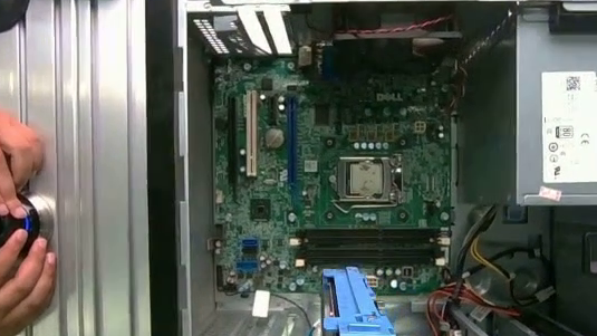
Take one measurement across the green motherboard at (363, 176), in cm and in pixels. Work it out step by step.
True size ≈ 24.4 cm
Opposite edges: (215, 176), (451, 176)
Size in pixels = 451 - 215 = 236 px
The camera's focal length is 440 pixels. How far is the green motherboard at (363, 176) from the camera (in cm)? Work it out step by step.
Depth = focal length · true size / size in pixels = 440 · 24.4 / 236 = 45.5 cm
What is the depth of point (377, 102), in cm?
45.4
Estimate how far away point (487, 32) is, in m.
0.360
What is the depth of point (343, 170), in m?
0.452
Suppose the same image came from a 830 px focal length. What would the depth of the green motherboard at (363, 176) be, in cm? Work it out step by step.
Depth = focal length · true size / size in pixels = 830 · 24.4 / 236 = 85.8 cm
